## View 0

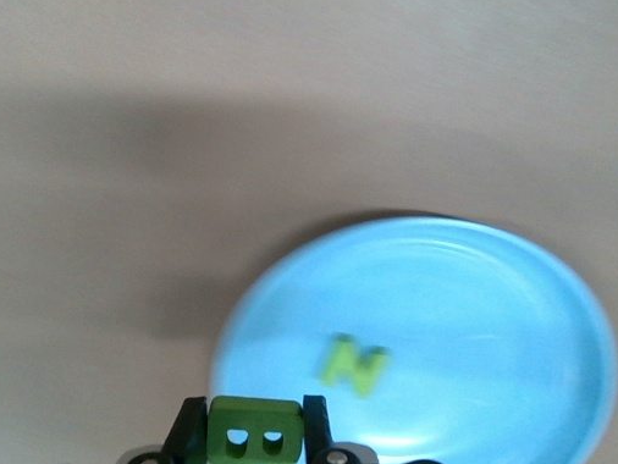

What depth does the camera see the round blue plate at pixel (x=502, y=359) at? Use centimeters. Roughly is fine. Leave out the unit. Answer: 25
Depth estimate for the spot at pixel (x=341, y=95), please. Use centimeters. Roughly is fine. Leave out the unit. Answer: 22
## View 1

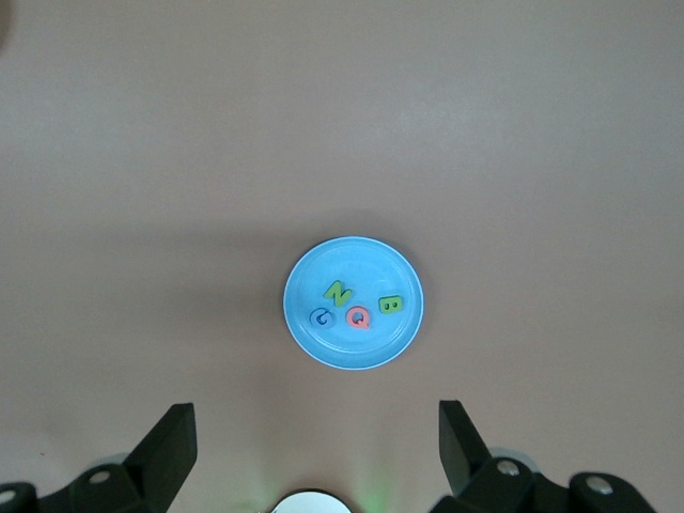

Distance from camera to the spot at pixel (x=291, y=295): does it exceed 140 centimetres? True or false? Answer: false
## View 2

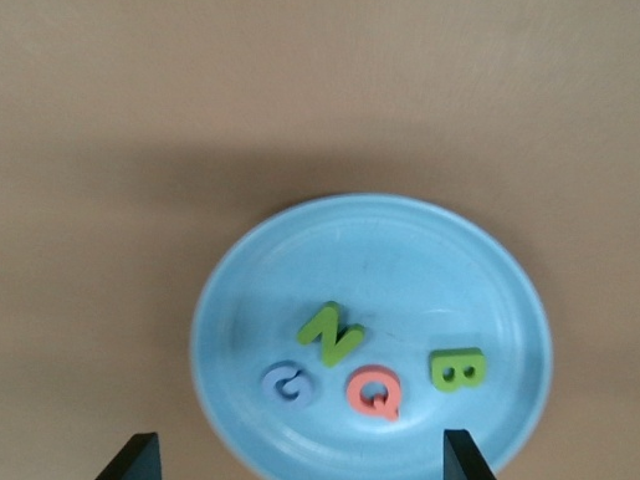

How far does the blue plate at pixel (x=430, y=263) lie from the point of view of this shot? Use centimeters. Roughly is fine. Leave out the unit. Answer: 26
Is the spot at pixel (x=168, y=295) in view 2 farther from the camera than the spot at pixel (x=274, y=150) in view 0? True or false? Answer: true
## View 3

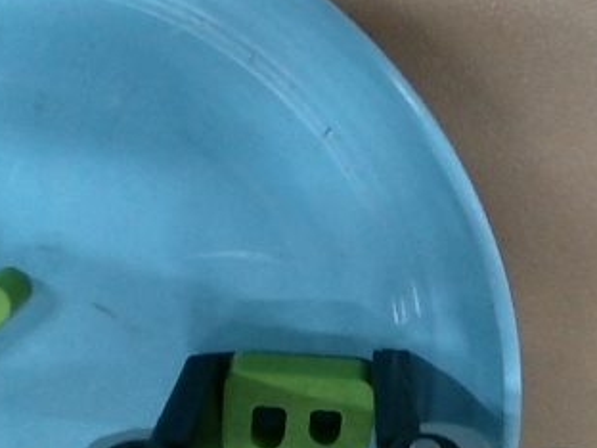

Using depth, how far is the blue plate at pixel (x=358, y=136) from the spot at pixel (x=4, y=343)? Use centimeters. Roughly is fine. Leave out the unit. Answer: 9
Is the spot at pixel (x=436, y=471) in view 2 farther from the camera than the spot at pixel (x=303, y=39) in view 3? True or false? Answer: true
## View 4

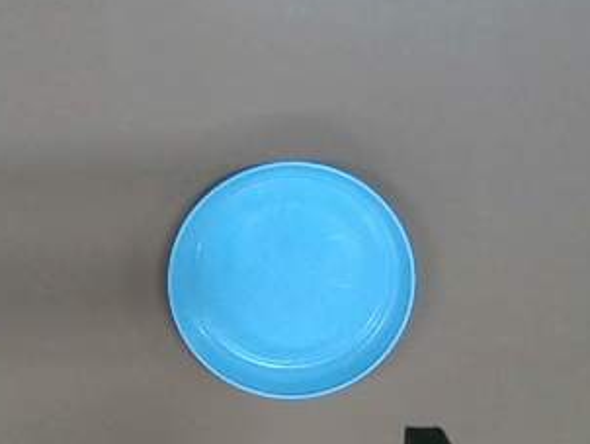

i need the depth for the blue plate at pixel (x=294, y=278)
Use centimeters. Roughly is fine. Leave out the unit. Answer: 63
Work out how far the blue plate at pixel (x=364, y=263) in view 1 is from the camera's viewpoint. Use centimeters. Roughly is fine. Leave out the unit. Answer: 59
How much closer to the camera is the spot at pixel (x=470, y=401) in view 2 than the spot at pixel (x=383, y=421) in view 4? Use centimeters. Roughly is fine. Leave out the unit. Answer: 39
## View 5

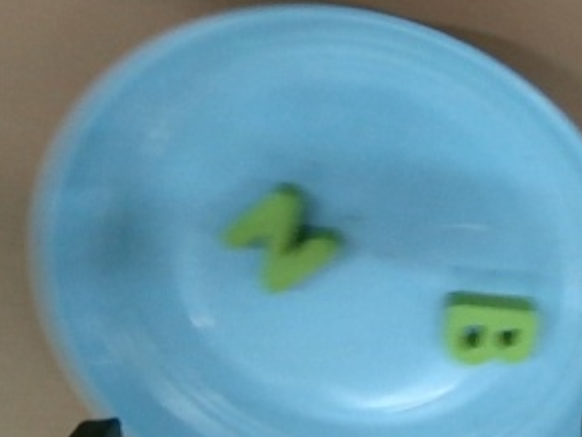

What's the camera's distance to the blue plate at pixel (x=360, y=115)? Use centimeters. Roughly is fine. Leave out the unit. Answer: 24
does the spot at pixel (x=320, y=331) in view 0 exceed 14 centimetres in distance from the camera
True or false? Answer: true
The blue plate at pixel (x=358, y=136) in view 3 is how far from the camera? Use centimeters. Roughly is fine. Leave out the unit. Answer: 13
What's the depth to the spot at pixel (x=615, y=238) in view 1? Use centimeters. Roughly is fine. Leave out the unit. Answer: 57
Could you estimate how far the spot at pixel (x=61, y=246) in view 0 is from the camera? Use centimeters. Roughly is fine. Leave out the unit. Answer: 24
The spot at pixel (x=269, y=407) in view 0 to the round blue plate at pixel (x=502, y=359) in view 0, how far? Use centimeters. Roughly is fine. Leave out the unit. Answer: 16
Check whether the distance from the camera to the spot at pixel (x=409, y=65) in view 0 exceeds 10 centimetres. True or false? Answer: true
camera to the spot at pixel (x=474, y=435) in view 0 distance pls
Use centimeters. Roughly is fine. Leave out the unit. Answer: 27
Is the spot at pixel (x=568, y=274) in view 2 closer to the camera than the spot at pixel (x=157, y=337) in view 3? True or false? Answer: false
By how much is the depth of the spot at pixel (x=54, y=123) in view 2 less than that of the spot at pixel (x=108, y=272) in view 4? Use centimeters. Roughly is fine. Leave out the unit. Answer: 35
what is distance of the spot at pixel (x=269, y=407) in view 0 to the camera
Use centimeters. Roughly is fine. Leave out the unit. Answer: 14
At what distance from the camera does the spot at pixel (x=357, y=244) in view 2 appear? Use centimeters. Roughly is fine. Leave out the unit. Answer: 26
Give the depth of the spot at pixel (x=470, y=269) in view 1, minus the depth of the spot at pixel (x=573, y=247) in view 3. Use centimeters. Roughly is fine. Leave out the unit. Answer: 44
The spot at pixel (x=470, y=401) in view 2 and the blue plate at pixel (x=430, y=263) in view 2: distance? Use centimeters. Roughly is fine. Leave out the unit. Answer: 9
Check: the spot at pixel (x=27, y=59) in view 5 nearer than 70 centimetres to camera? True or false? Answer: true
